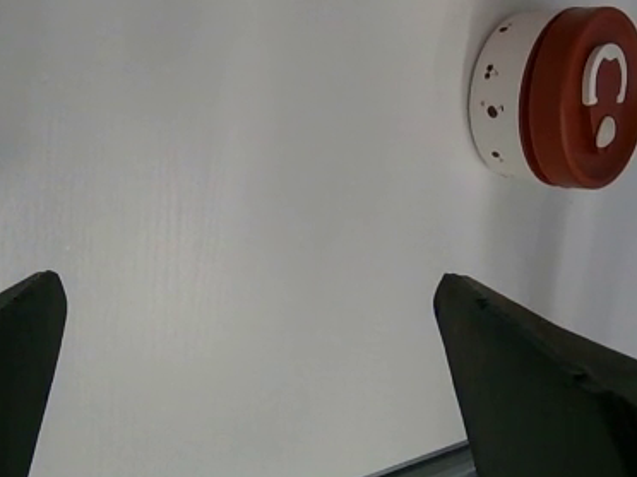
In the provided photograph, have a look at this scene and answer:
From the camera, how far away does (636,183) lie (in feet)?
2.105

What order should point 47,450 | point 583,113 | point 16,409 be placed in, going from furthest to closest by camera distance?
point 583,113, point 47,450, point 16,409

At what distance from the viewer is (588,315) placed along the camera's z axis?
627 mm

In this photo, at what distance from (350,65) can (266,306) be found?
0.138m

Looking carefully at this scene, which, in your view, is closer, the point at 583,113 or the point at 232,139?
the point at 232,139

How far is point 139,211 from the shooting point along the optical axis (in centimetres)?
29.2

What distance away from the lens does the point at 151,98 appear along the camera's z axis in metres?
0.284

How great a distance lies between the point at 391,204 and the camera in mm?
408

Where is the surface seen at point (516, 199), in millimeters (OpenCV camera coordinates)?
(144, -30, 503)

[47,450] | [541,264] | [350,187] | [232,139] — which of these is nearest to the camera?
[47,450]

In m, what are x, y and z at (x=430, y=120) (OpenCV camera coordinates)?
(0.069, -0.074, 0.418)

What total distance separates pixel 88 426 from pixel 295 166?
162mm

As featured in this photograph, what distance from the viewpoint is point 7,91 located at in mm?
243

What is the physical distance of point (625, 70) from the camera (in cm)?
44.0

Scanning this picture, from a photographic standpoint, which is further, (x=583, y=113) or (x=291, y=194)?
(x=583, y=113)

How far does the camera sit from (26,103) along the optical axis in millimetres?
248

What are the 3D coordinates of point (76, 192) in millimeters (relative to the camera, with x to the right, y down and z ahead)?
(-101, -19, 270)

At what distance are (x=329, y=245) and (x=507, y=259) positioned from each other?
0.190 meters

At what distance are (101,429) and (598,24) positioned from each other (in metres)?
0.361

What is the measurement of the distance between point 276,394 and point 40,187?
0.181 metres

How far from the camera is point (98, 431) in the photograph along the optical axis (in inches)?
11.88

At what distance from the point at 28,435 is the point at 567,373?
9.6 centimetres

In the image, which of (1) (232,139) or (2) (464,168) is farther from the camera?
(2) (464,168)
